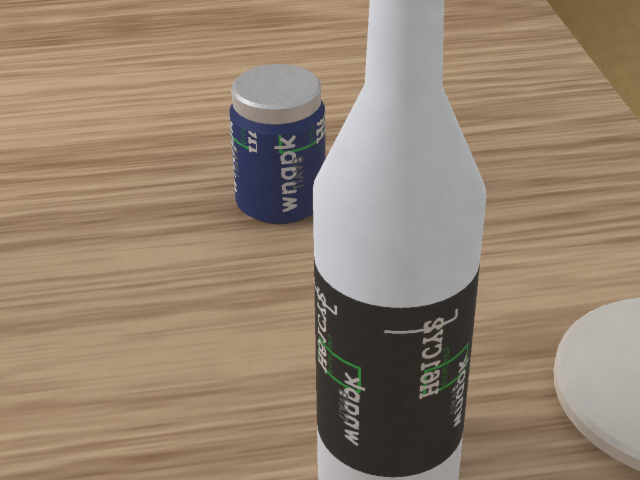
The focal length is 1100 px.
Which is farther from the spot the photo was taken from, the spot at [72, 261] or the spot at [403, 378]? the spot at [72, 261]
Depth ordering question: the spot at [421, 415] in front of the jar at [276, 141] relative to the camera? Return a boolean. true
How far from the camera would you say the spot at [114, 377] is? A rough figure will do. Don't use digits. sixty-five centimetres
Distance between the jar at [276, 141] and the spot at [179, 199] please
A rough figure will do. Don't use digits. eleven centimetres
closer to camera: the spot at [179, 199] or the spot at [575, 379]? the spot at [575, 379]
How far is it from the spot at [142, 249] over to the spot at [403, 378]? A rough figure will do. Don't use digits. thirty-one centimetres
